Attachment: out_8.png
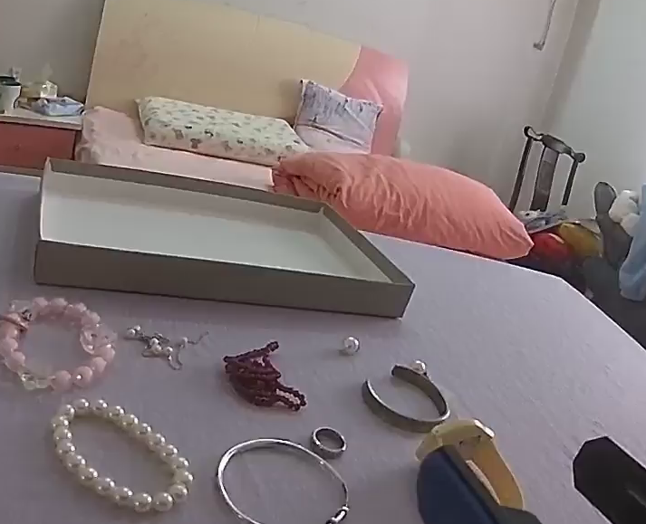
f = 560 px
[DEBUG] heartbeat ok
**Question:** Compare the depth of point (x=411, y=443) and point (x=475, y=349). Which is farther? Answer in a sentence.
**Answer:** In terms of distance to the camera, between point (x=411, y=443) and point (x=475, y=349) the larger belongs to point (x=475, y=349).

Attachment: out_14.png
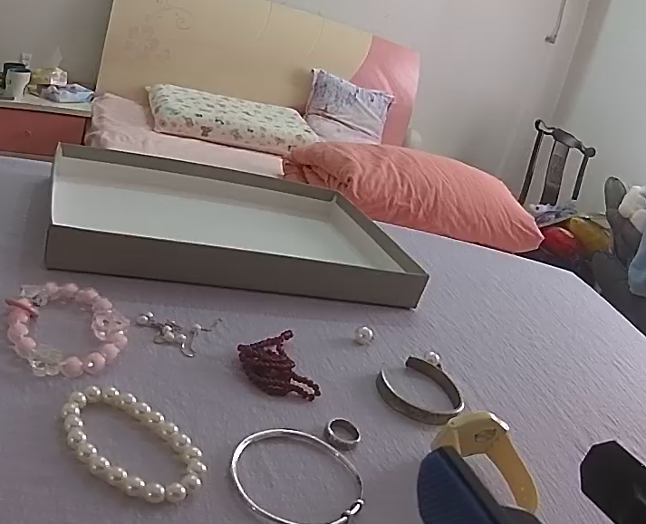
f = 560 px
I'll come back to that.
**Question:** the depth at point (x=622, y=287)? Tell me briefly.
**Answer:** Point (x=622, y=287) sits 203.5 centimeters from the camera.

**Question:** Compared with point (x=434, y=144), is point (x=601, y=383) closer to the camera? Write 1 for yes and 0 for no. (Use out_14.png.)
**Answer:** 1

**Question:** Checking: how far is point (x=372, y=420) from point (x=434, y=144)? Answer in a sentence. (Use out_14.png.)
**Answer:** Taking depth into account, point (x=372, y=420) and point (x=434, y=144) are 281.4 centimeters apart.

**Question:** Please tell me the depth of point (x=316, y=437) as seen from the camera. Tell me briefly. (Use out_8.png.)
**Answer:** Point (x=316, y=437) sits 32.0 centimeters from the camera.

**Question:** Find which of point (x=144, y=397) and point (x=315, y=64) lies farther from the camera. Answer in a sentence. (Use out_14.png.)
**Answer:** As for point (x=144, y=397) and point (x=315, y=64), the farther away is point (x=315, y=64).

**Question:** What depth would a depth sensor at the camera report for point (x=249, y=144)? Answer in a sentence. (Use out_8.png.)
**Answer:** Relative to the camera, point (x=249, y=144) sits at a depth of 205.4 centimeters.

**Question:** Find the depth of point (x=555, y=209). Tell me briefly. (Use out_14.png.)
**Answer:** Measured from the camera, point (x=555, y=209) is 261.8 centimeters away.

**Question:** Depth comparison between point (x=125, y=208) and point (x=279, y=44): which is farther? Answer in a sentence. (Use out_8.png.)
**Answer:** From the camera's viewpoint, the farther of point (x=125, y=208) and point (x=279, y=44) is point (x=279, y=44).

